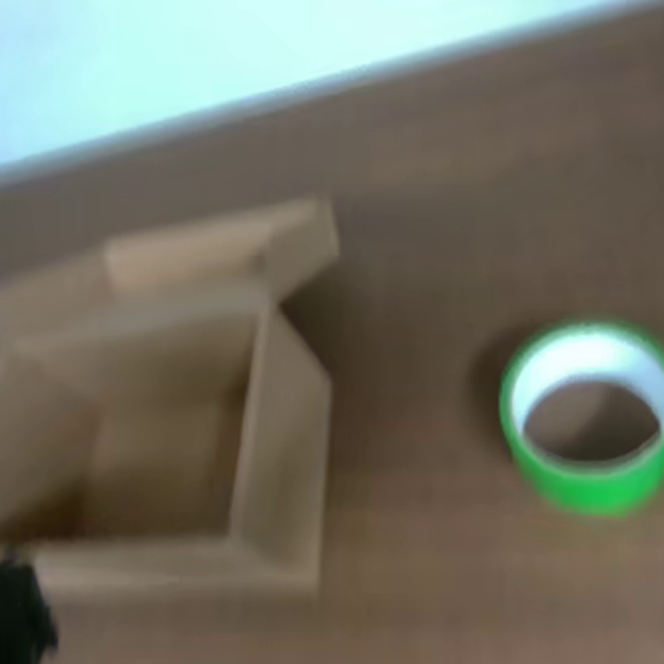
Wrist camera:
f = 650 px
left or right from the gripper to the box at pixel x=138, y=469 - Left
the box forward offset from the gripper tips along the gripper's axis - 31 cm
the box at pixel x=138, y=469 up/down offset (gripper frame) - Down 19 cm
